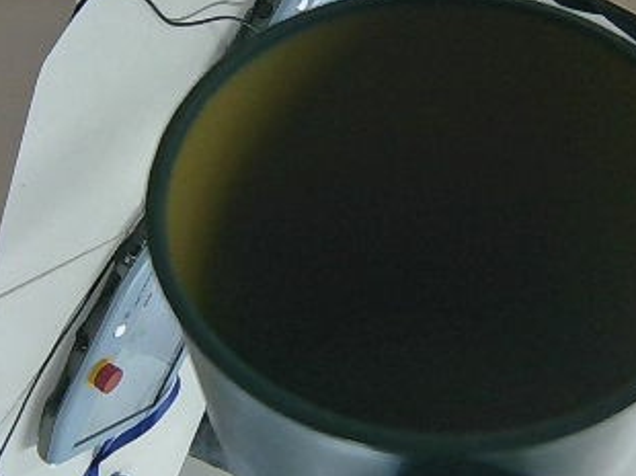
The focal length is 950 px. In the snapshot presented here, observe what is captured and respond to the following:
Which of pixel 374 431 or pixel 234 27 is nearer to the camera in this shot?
pixel 374 431

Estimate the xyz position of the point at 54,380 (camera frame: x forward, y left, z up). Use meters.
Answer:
(0.990, 0.261, -0.140)

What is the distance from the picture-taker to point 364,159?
0.537 feet

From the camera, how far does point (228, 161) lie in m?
0.145

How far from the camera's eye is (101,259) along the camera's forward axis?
92.9 centimetres

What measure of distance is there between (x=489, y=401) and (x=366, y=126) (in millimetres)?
61

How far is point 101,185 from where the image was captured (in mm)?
850

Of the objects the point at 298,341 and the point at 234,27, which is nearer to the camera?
the point at 298,341

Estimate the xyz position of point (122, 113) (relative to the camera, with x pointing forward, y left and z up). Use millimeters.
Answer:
(809, 164, 105)

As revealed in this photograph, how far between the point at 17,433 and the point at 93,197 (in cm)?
28.4

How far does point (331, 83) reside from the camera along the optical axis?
0.151m

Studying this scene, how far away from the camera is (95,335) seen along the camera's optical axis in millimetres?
959

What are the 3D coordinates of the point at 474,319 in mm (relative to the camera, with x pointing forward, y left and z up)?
(186, -30, -16)

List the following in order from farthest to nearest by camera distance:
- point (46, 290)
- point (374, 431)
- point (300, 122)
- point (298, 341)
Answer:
1. point (46, 290)
2. point (298, 341)
3. point (300, 122)
4. point (374, 431)

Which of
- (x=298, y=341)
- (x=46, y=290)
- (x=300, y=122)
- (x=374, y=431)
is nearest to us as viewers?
(x=374, y=431)

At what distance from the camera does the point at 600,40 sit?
0.134m

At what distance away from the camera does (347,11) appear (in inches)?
5.56

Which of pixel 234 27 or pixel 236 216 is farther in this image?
pixel 234 27

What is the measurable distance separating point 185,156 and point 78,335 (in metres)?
0.876

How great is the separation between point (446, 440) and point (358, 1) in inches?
2.73

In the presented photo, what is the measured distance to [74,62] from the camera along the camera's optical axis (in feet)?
2.332

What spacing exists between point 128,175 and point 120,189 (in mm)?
15

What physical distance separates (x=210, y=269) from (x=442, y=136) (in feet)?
0.147
